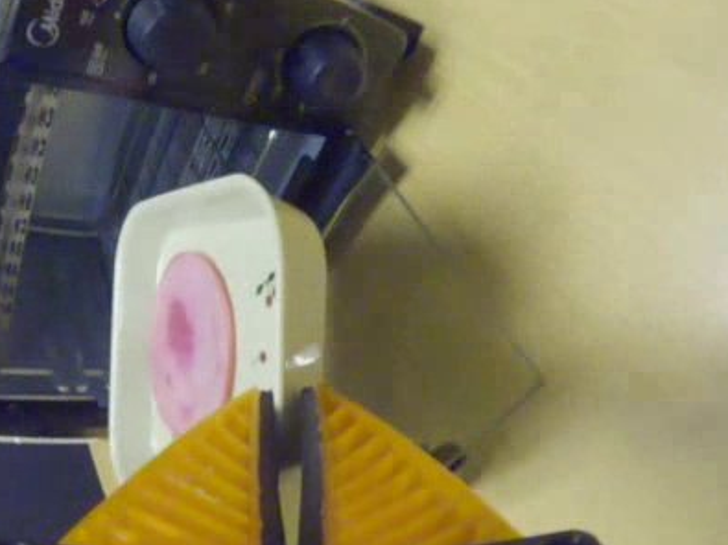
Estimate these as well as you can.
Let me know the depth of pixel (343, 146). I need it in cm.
The camera is 30.2 cm from pixel (343, 146).
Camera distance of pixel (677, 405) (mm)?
Maybe 197 mm.
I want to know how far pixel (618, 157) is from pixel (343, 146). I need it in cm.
That's roughly 14.4 cm.
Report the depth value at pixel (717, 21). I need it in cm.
It's 17.3 cm away.
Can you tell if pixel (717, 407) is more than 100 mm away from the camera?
Yes.
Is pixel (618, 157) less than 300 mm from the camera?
Yes.
